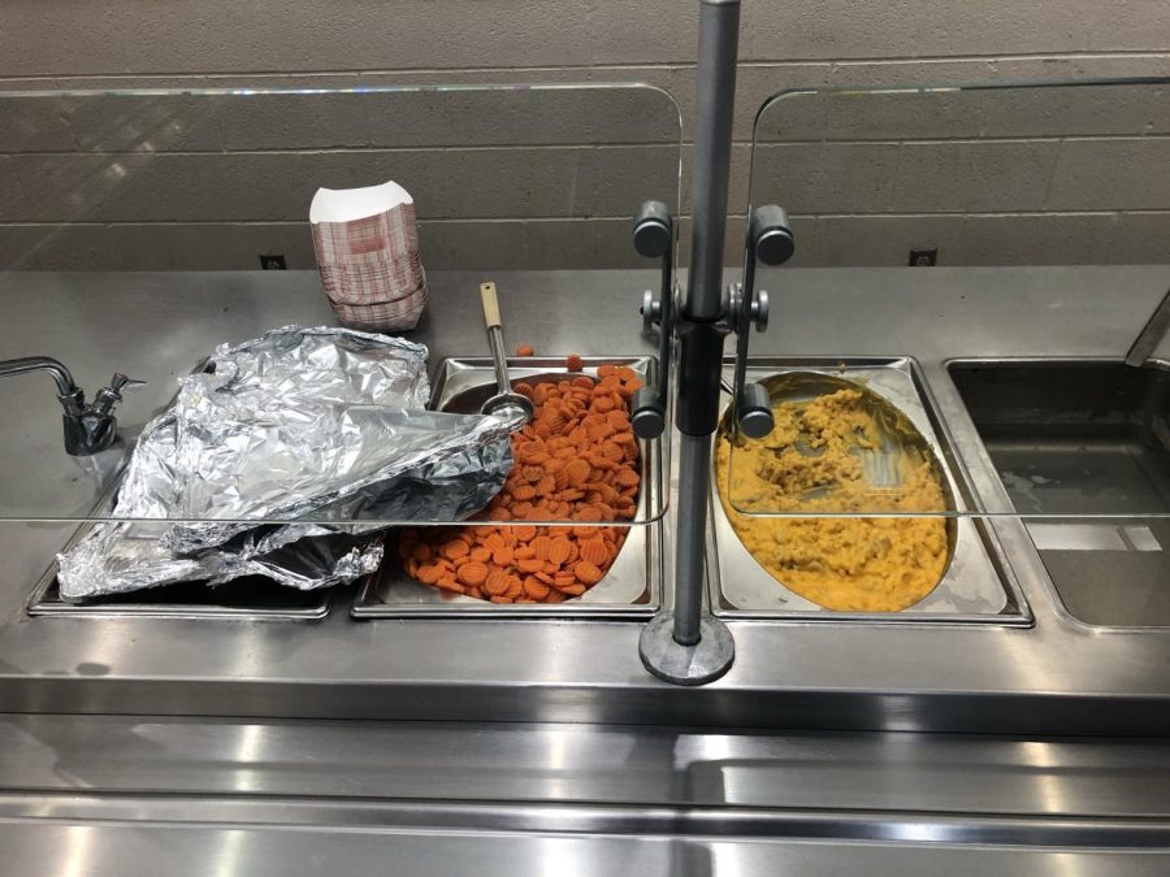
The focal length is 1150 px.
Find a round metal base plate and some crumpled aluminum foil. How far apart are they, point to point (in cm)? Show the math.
Round metal base plate: pixel (687, 656), depth ≈ 131.3 cm
Crumpled aluminum foil: pixel (289, 467), depth ≈ 138.6 cm
Gap across the image ≈ 51.9 cm
Depth gap = 138.6 − 131.3 = 7.3 cm
Straight-line distance = √(gap across the image² + depth gap²) = √(51.9² + 7.3²) = 52.4 cm
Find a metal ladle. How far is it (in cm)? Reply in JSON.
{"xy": [502, 381], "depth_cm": 148.6}
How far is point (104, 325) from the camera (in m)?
1.510
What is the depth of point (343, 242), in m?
1.501
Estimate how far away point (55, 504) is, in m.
1.339
